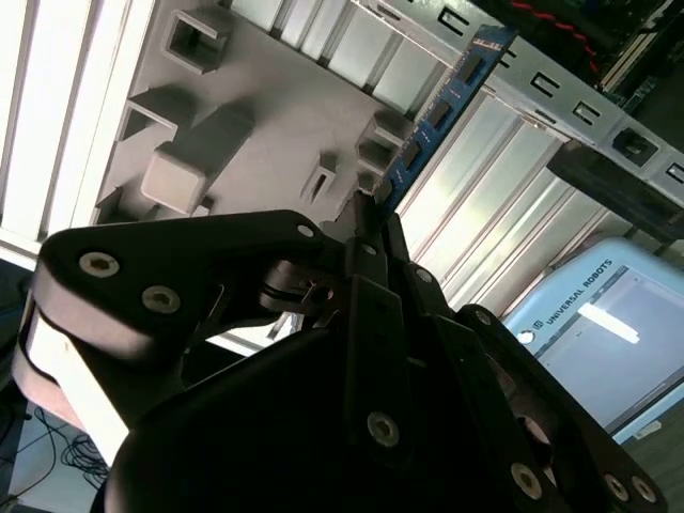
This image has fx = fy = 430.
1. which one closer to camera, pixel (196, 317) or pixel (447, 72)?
Pixel (196, 317).
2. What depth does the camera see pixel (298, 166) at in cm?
Roughly 35.2 centimeters.
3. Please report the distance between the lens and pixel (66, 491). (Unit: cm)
Roughly 170.4 centimeters.
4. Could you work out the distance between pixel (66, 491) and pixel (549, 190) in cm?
Roughly 212.6 centimeters.
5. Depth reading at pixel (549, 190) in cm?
Roughly 36.6 centimeters.
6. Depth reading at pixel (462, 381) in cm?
Roughly 8.5 centimeters.
